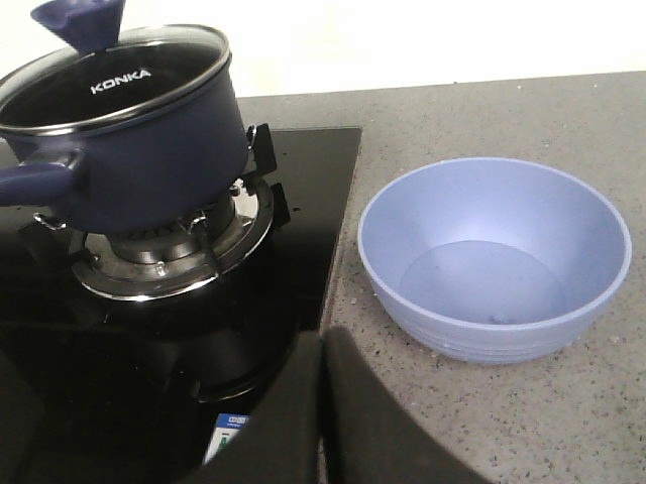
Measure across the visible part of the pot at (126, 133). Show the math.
Physical size ≈ 14.3 cm
Opposite edges: (119, 38), (126, 230)
Size in pixels = sqrt((126 - 119)^2 + (230 - 38)^2) = 192 px
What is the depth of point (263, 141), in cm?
45.8
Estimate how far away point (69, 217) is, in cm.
34.4
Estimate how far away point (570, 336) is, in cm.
25.2
